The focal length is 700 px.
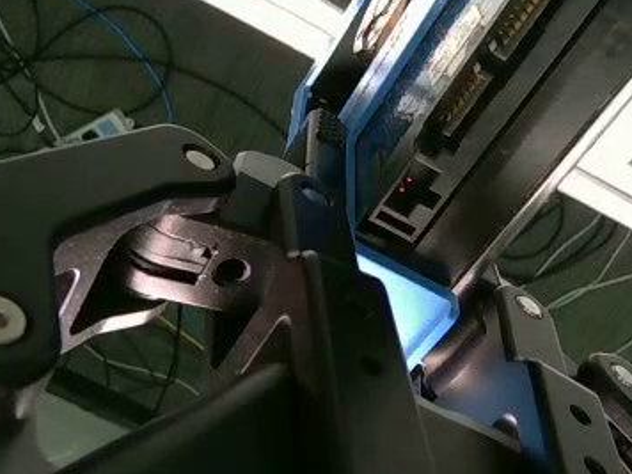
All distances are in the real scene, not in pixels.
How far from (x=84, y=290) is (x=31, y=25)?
137.8 centimetres

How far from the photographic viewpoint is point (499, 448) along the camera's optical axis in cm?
9.5

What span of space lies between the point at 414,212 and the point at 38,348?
0.272 ft

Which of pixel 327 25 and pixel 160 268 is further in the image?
pixel 327 25

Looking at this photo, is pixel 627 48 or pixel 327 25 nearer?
pixel 627 48

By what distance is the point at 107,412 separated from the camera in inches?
55.73

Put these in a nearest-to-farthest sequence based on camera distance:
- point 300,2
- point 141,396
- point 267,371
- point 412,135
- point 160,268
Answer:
point 267,371 < point 160,268 < point 412,135 < point 300,2 < point 141,396

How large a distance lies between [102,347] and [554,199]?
1122 mm

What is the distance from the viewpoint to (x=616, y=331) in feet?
5.095

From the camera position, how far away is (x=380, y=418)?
78 millimetres

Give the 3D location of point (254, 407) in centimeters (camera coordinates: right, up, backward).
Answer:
(-0.7, -1.9, -7.9)

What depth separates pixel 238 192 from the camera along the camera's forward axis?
0.392ft

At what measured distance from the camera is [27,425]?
0.231ft

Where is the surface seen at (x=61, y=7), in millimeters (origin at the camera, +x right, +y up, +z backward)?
(-473, 425, -1295)

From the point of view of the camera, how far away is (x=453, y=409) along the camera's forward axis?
0.124m

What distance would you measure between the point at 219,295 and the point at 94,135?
1.385m

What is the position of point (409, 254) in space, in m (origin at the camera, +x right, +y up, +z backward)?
(0.018, -0.003, -0.138)

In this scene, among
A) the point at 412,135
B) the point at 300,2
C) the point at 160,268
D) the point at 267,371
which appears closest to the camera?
the point at 267,371

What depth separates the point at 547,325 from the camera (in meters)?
0.128

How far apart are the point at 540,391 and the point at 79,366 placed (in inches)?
72.44

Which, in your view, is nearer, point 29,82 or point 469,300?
point 469,300

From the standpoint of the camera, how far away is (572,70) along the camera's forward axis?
4.69 inches
